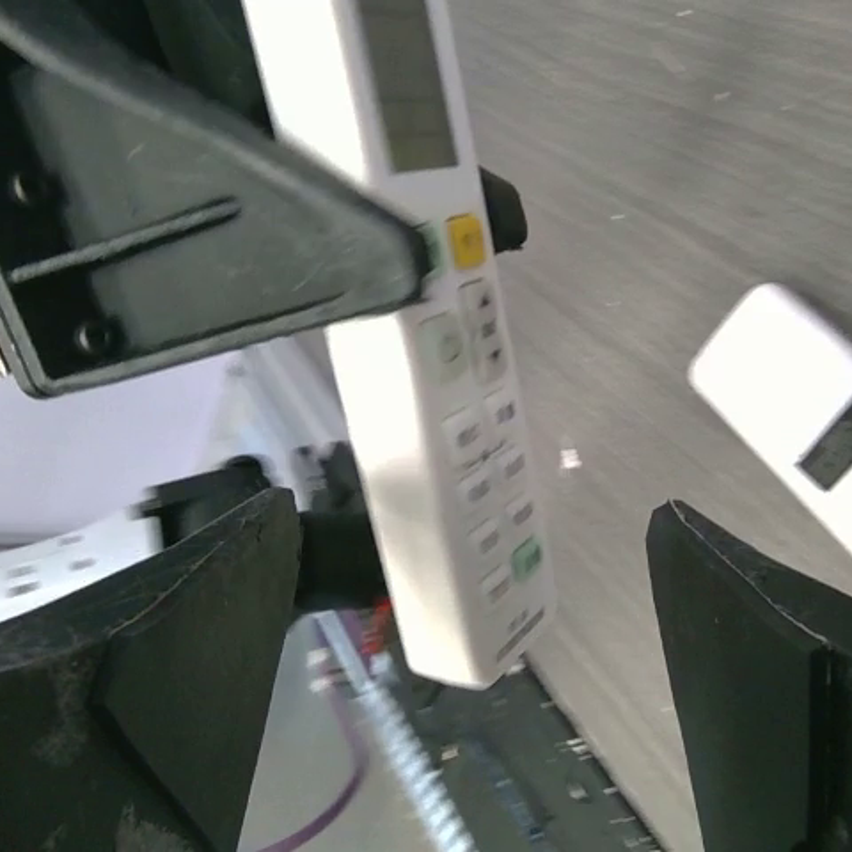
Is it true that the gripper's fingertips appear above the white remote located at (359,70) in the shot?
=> No.
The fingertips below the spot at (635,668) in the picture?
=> No.
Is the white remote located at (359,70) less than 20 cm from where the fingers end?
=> Yes.
